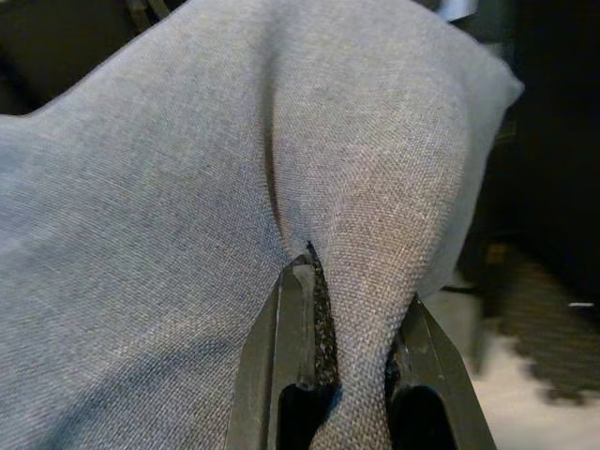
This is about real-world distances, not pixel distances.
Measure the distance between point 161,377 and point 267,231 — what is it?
46 millimetres

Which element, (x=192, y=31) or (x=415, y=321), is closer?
(x=415, y=321)

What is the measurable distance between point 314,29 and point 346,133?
0.187ft

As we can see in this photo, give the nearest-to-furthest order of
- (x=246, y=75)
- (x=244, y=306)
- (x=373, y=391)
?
(x=373, y=391) → (x=244, y=306) → (x=246, y=75)

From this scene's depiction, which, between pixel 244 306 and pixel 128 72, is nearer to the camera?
pixel 244 306

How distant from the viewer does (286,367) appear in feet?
0.213

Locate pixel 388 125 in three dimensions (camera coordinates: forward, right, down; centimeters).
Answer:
(10.2, 2.4, -2.5)

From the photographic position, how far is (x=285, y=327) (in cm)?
7.2

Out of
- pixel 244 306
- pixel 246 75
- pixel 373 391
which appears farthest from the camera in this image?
pixel 246 75

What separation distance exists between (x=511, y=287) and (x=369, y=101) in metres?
0.911

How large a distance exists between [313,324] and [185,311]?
4.2 cm

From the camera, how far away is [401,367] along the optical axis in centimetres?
6.5

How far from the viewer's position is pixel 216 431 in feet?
0.271

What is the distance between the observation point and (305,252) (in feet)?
0.317

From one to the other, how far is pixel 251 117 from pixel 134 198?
0.043m

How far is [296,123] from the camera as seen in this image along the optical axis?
0.115 m

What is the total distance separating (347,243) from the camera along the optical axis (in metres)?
0.082

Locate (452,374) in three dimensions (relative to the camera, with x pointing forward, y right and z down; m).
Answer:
(0.066, 0.027, 0.027)

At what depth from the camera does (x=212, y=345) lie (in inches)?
3.67

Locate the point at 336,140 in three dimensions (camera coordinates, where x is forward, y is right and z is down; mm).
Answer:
(106, 10, -22)

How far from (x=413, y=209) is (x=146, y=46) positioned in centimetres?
11.7

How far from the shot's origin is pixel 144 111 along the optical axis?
0.397 feet

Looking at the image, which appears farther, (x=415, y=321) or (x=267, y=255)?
(x=267, y=255)
